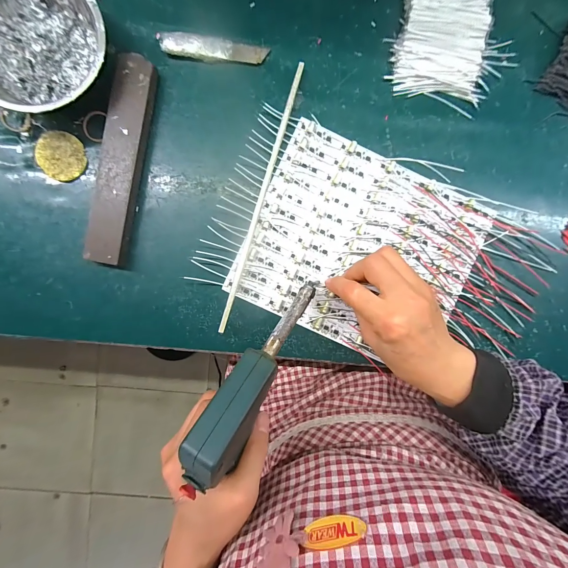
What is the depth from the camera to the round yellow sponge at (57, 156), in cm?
27.4
